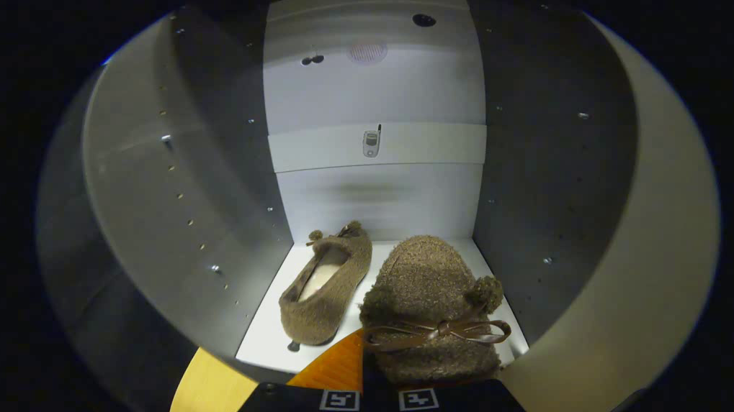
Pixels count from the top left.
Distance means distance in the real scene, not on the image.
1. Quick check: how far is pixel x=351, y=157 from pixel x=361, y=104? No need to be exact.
10 cm
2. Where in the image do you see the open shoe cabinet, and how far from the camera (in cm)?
x=375, y=101, 32 cm
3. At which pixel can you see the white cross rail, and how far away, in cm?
x=418, y=144, 34 cm
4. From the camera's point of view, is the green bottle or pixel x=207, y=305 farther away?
not in this picture
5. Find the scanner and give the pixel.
no scanner visible
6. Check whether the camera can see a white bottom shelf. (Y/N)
Y
